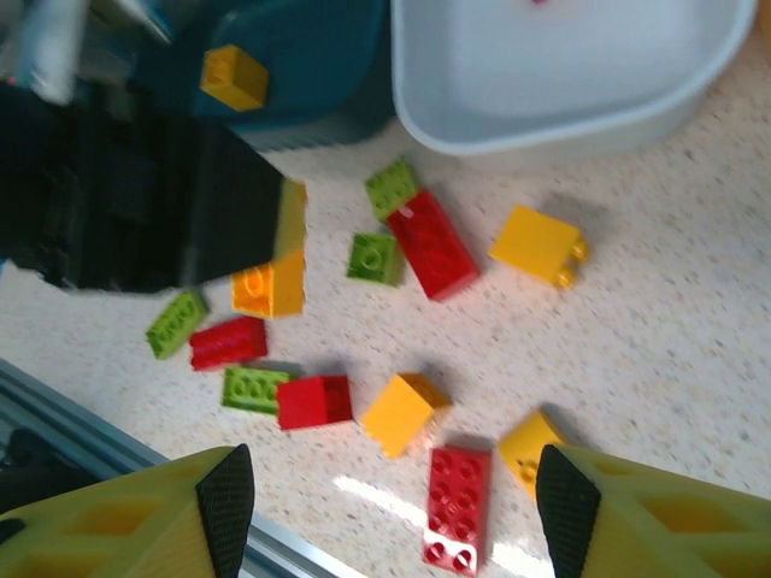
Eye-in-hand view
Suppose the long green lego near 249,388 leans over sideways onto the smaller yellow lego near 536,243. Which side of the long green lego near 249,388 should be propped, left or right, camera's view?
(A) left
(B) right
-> B
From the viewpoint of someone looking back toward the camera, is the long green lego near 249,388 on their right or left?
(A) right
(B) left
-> A
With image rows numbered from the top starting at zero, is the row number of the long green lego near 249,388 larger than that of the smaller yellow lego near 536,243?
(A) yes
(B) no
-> A
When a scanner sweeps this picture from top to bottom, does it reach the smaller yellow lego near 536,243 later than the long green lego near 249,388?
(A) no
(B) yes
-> A
